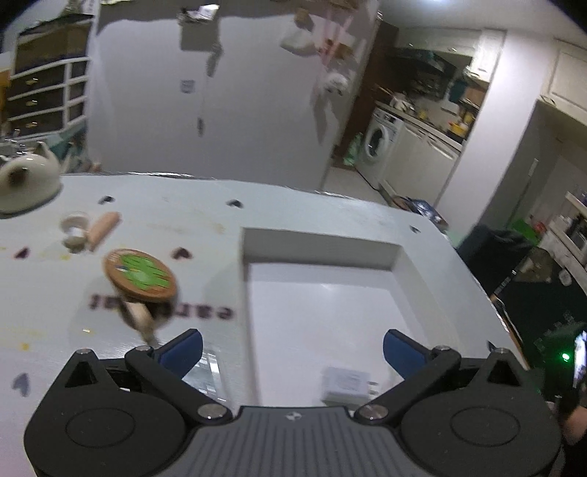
Query: Find the distance between the point near [347, 383] and the camera. I need it in mm.
Result: About 262mm.
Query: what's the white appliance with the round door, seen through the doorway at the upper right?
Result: a washing machine
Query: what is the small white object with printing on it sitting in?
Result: the big white tray
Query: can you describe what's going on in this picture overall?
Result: a black gripper with round, wheel-like parts is held over a pale table with a few items scattered on it. the room behind has pale walls and an open doorway with a laundry area beyond it. dark flower-like marks show up across much of the picture.
Query: Where along the depth axis is the tray near [323, 250], counting from the camera (mm)?
Result: About 424mm.
